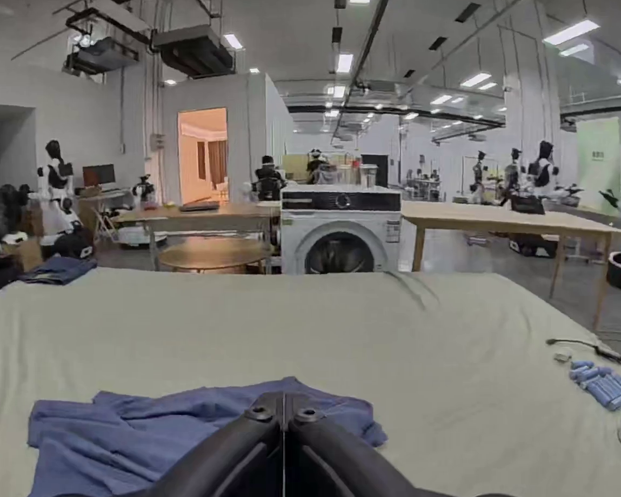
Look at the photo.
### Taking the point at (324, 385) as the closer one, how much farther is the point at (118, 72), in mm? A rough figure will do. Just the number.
4256

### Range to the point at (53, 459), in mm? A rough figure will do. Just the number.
248

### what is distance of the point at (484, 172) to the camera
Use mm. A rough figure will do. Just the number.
5595

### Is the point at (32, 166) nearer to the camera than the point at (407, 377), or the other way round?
point at (407, 377)

